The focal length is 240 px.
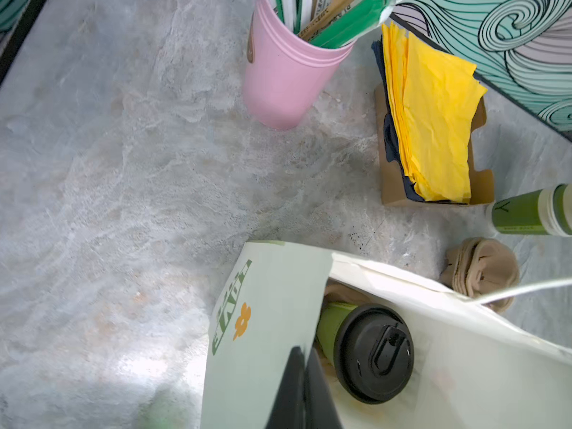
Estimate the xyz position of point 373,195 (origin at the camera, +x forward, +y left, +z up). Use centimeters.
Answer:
(40.9, -15.2, 3.0)

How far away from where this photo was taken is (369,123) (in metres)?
0.426

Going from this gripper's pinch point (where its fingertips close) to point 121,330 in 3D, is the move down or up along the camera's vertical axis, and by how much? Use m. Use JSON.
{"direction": "down", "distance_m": 0.072}

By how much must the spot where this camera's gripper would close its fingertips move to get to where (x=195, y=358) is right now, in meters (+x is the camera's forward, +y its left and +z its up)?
(0.211, 0.117, -0.115)

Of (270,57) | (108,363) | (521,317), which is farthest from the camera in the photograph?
(521,317)

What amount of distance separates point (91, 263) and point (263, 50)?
29.3 cm

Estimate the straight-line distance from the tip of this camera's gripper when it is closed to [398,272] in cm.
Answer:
8.7

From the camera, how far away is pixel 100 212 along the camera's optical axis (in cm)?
29.7

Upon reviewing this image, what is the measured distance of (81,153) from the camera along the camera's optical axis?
300 millimetres

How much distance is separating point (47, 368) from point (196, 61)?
0.386 metres

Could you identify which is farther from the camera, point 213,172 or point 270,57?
point 213,172

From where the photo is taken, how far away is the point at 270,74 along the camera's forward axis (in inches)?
10.91

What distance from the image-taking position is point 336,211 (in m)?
0.386

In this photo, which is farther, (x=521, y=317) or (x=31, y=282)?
(x=521, y=317)

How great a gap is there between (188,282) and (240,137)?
198 millimetres

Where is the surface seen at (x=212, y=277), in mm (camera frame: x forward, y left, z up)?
(321, 96, -78)

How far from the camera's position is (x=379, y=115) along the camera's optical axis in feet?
1.401

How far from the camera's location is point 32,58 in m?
0.299

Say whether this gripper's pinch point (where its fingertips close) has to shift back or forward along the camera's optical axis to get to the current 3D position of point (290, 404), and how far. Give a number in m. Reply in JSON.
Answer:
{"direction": "back", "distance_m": 0.029}

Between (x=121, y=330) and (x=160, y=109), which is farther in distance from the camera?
(x=160, y=109)

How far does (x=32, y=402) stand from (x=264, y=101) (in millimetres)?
402

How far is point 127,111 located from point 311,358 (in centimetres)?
35.7

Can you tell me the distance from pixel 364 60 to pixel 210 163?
1.095 ft

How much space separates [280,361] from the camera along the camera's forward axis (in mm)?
101

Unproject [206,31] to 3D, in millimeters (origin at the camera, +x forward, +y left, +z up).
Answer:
(363, 113, 247)

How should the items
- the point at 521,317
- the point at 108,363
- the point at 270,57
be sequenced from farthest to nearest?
the point at 521,317, the point at 108,363, the point at 270,57

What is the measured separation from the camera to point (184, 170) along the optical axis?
329 mm
